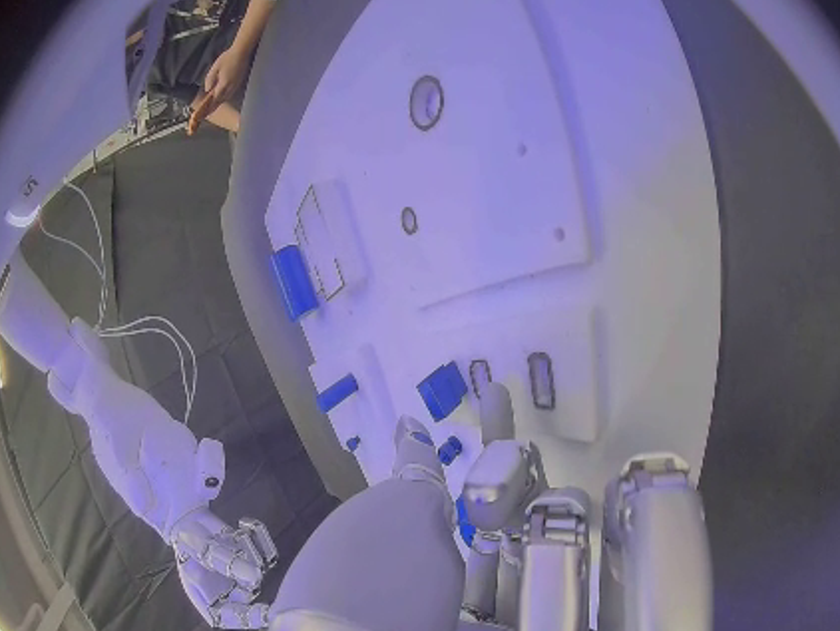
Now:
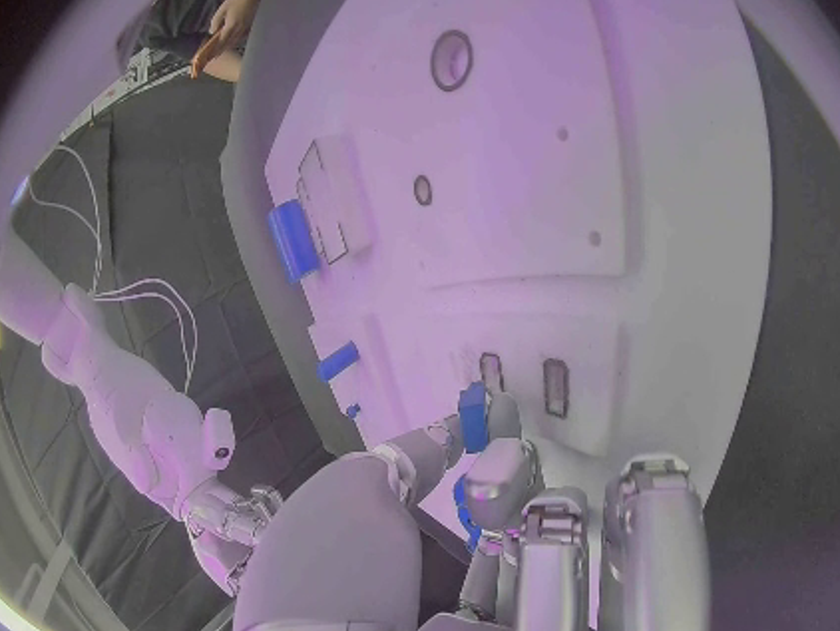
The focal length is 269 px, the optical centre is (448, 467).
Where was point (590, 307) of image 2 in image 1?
[564, 299]
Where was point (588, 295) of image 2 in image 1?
[561, 289]
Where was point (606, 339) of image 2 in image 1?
[581, 324]
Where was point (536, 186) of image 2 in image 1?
[505, 199]
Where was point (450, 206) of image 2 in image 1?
[434, 230]
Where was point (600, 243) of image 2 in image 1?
[564, 237]
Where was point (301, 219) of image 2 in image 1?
[300, 261]
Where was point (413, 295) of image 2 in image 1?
[405, 319]
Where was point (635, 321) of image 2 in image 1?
[606, 303]
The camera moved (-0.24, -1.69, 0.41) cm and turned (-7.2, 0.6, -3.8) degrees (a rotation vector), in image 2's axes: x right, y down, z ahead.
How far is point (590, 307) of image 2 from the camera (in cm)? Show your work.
In image 1: (564, 299)
Lens distortion: too large to triangulate
Depth ≈ 9.1 cm
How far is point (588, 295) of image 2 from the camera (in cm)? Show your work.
In image 1: (561, 289)
Lens distortion: too large to triangulate
Depth ≈ 8.9 cm
